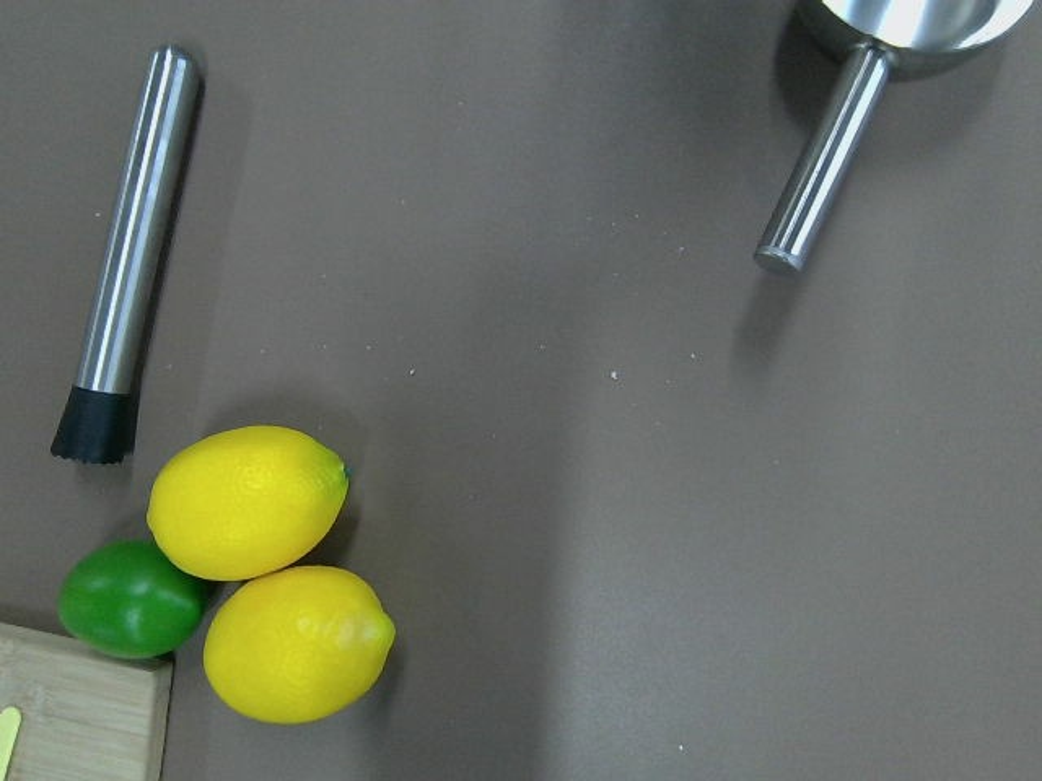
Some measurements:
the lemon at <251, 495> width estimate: 8 cm
